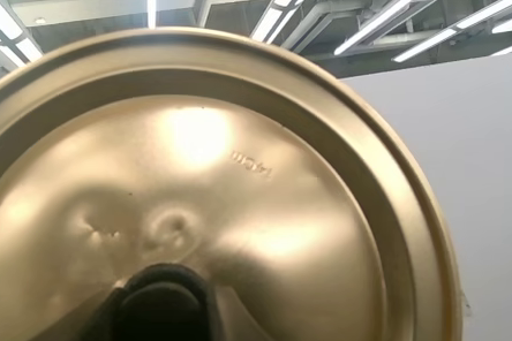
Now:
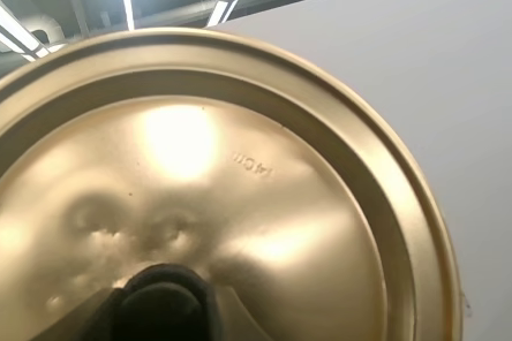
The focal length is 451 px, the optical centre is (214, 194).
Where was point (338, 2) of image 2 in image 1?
[358, 83]
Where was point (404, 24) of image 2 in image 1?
[419, 110]
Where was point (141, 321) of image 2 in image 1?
moved
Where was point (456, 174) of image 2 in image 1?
[460, 259]
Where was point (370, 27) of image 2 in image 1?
[387, 109]
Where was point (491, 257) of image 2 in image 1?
out of view
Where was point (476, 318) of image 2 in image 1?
out of view
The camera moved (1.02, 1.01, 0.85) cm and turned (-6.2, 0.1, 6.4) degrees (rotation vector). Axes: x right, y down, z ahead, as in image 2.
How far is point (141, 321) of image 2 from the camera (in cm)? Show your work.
Same point in image 1: it moved, so can't triangulate
Depth ~ 11.5 cm
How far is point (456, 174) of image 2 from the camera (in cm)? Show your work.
Same point in image 1: (460, 259)
Lens distortion: small
Without the rotation = (460, 259) rotated by (6.2, -0.1, -6.4) degrees = (460, 182)
Disparity in y = 182 - 174 = 8 px, too small to triangulate
Depth ~ 50.8 cm
